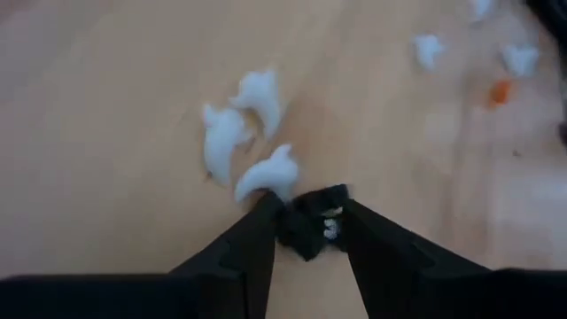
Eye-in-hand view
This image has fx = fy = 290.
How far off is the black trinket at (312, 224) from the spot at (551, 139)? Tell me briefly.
Approximately 35.5 centimetres.
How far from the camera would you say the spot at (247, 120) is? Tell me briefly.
Somewhere near 14.3 centimetres.
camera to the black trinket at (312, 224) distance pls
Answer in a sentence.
It's roughly 12.8 centimetres from the lens.
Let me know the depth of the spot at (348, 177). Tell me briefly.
Maybe 16.6 centimetres.
